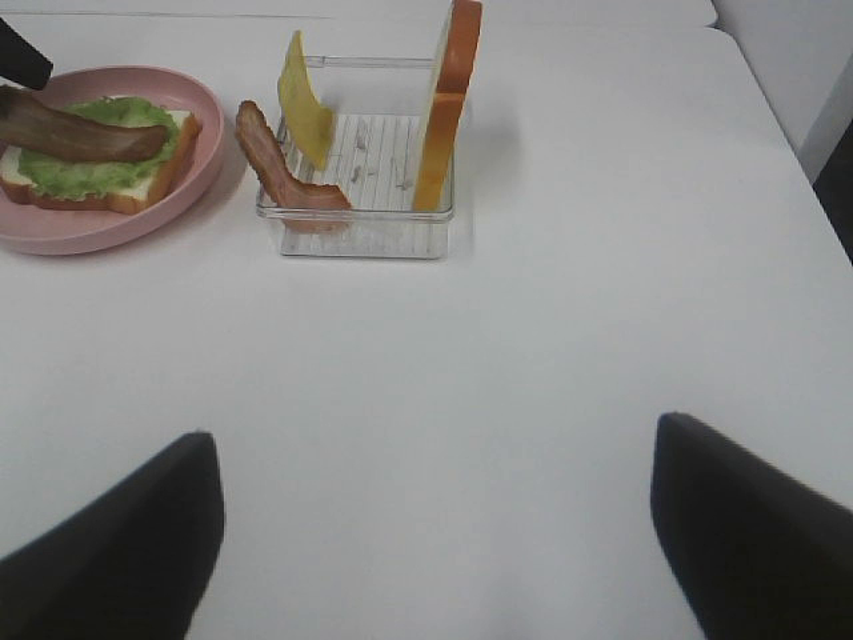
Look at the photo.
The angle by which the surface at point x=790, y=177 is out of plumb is 90 deg.
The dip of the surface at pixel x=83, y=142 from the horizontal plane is 14 deg.
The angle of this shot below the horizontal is 53 deg.
